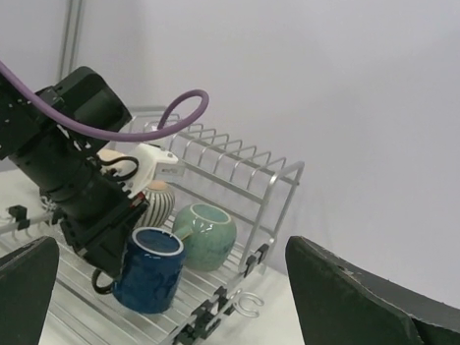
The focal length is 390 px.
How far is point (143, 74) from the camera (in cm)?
86.8
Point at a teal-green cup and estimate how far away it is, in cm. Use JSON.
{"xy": [205, 235], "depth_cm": 60.1}
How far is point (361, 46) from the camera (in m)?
0.634
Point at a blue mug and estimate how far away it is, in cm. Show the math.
Position in the image: (148, 269)
Edge pixels: (124, 305), (161, 229)
Size in the image = sqrt((161 - 124)**2 + (305 - 229)**2) = 85 px
True size ~ 11.1 cm
Depth = focal length * true size / size in the image = 390 * 11.1 / 85 = 50.9 cm
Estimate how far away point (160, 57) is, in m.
0.835
